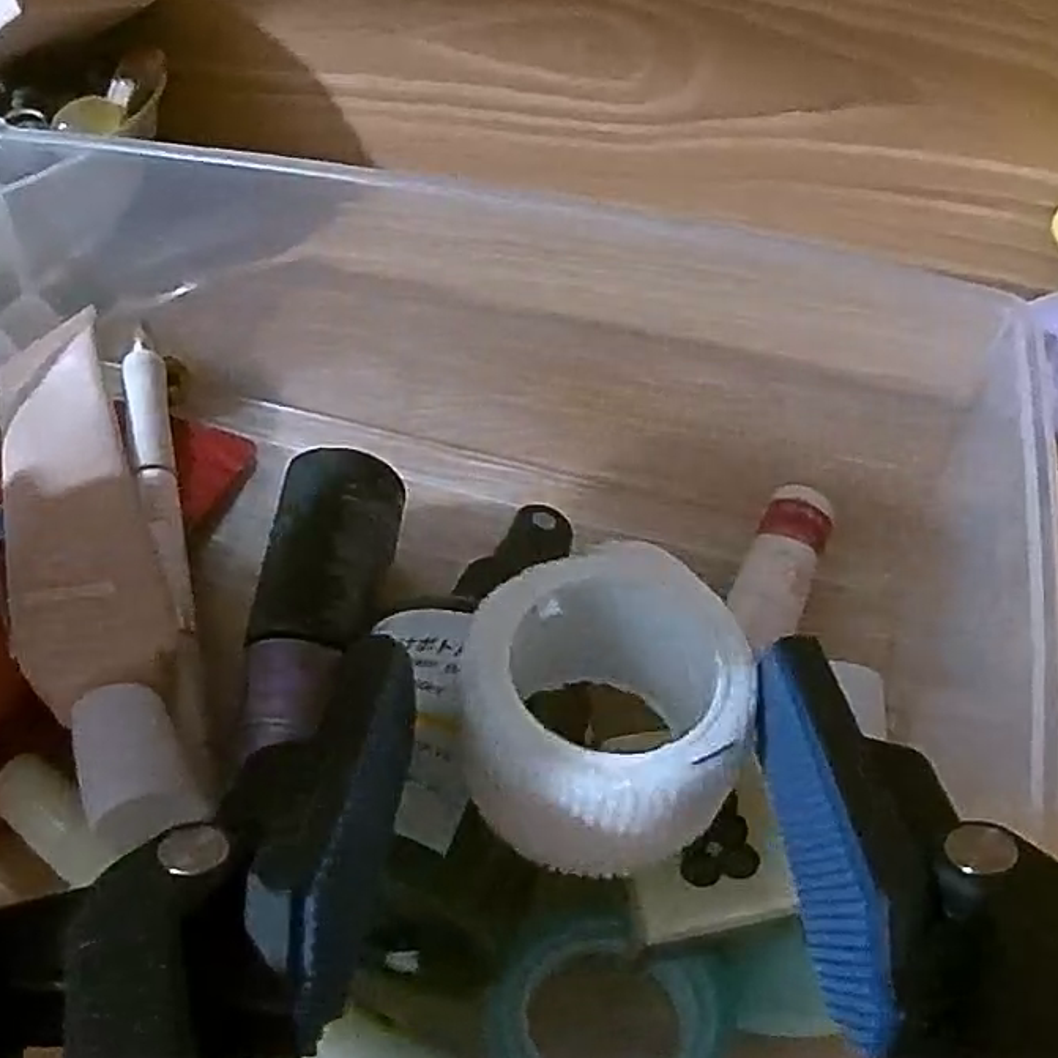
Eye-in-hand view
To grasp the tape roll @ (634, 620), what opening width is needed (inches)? 1.3 in
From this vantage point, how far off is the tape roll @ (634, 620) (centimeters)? 12.5 cm
